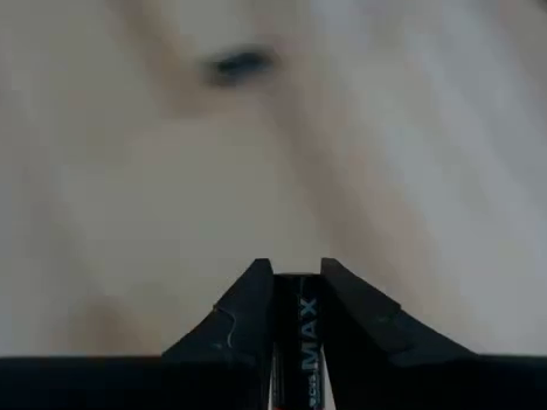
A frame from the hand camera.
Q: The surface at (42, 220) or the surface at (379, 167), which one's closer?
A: the surface at (42, 220)
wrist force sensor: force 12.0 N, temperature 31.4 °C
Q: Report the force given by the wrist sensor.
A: 12.0 N
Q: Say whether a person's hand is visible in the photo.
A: No, none is visible.
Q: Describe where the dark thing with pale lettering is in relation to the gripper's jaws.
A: It is between the two black jaws.
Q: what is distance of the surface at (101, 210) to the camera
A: 17.7 cm
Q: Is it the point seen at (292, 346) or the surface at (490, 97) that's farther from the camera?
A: the surface at (490, 97)
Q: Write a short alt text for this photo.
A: A blurry view past black gripper jaws towards a pale surface with a small dark object on it.
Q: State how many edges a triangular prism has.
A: Nine
